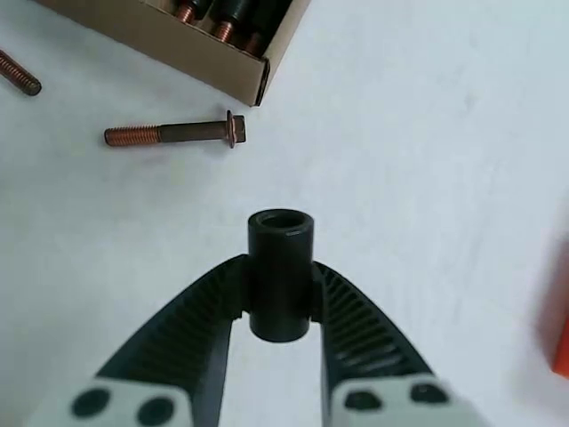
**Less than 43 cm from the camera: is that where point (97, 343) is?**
Yes.

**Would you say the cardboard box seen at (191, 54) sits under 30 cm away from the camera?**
Yes.

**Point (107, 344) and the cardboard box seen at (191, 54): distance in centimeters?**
15.5 cm.

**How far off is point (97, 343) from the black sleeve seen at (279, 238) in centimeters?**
14.1 cm.

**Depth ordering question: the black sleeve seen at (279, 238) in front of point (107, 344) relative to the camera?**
Yes.

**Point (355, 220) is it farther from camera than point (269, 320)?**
Yes.

